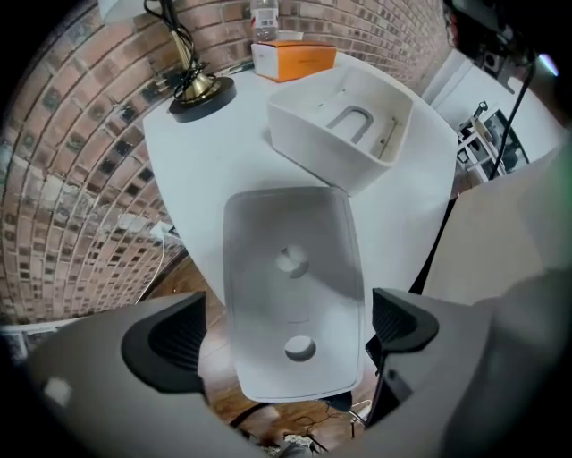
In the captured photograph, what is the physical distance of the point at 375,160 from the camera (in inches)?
3.85

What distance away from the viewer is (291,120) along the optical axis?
117mm

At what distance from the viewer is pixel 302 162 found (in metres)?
0.17

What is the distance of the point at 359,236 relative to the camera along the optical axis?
6.34 inches

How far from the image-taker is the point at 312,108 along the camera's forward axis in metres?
0.20

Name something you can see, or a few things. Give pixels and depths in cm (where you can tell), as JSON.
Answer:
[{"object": "flat white plate", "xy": [294, 267]}, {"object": "box", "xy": [344, 124], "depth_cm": 19.9}]
